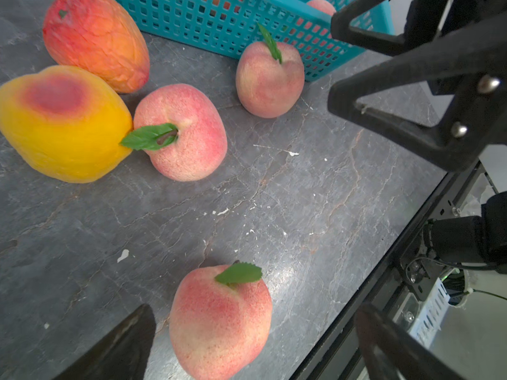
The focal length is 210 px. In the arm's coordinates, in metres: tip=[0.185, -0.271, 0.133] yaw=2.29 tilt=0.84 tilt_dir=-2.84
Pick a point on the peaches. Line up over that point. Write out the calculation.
Peaches: pixel (182, 131)
Where the gripper would land: (219, 293)
Offset right in the picture ≈ -0.033 m
Offset up in the picture ≈ 0.113 m
Picture right, in the arm's axes = (cos(yaw), sin(yaw)) = (cos(2.29), sin(2.29)) = (-0.659, 0.752)
Picture up, in the arm's axes = (-sin(yaw), cos(yaw)) = (-0.752, -0.659)
Move = offset right · picture right + offset up · picture up = -0.033 · (-0.659, 0.752) + 0.113 · (-0.752, -0.659) = (-0.063, -0.099) m
Target = tip + move = (0.185, -0.271) + (-0.063, -0.099) = (0.122, -0.370) m
Distance to move = √((-0.063)² + (-0.099)²) = 0.117 m
Lined up to begin with (within 0.02 m)? 0.117 ≥ 0.02, so no
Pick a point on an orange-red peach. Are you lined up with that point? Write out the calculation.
Orange-red peach: pixel (97, 42)
Where the gripper would land: (219, 293)
Offset right in the picture ≈ -0.101 m
Offset up in the picture ≈ 0.170 m
Picture right, in the arm's axes = (cos(yaw), sin(yaw)) = (cos(2.29), sin(2.29)) = (-0.659, 0.752)
Picture up, in the arm's axes = (-sin(yaw), cos(yaw)) = (-0.752, -0.659)
Move = offset right · picture right + offset up · picture up = -0.101 · (-0.659, 0.752) + 0.170 · (-0.752, -0.659) = (-0.061, -0.188) m
Target = tip + move = (0.185, -0.271) + (-0.061, -0.188) = (0.124, -0.459) m
Distance to move = √((-0.061)² + (-0.188)²) = 0.198 m
Lined up (within 0.02 m)? 0.198 ≥ 0.02, so no
